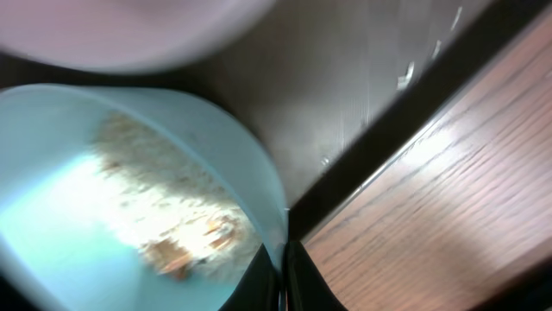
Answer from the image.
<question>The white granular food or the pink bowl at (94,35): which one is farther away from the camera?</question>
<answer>white granular food</answer>
